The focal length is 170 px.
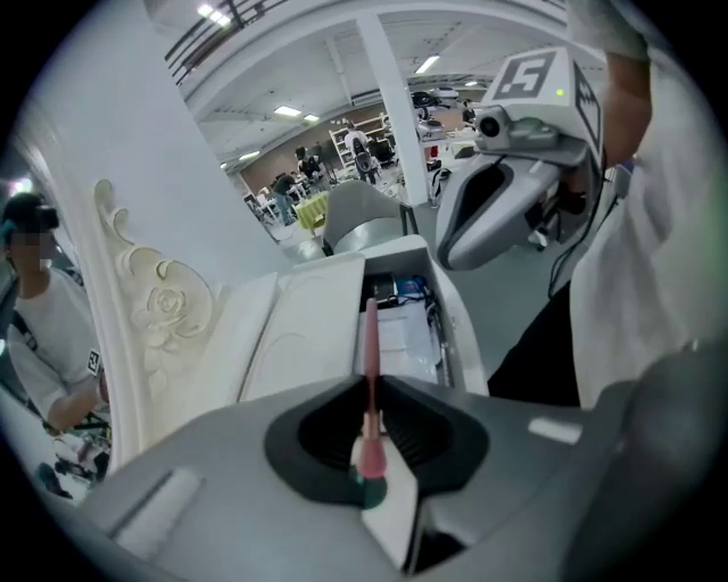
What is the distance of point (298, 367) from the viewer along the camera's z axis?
17.6cm

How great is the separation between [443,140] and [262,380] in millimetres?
2812

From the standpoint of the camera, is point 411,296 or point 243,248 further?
point 243,248

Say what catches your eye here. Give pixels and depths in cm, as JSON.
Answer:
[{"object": "slim pink pencil", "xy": [372, 342], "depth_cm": 12.2}]

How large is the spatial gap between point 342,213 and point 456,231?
97.4 centimetres

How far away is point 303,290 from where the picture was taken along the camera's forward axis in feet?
0.870

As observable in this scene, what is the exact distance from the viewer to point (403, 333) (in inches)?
8.64

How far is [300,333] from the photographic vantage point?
0.208 metres

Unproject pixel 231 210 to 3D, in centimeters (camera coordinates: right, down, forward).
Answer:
(-38.6, -22.7, 38.4)

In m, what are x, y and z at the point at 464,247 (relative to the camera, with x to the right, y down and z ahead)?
(0.065, -0.029, 0.104)

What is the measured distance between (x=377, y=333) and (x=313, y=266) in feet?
0.680

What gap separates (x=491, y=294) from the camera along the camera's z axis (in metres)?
1.044

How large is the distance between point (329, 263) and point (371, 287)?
8.1cm

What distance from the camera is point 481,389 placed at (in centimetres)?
15.9

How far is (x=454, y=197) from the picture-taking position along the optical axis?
0.423 ft

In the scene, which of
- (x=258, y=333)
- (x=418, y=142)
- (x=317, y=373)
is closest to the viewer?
(x=317, y=373)

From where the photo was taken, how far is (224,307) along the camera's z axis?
0.291 metres
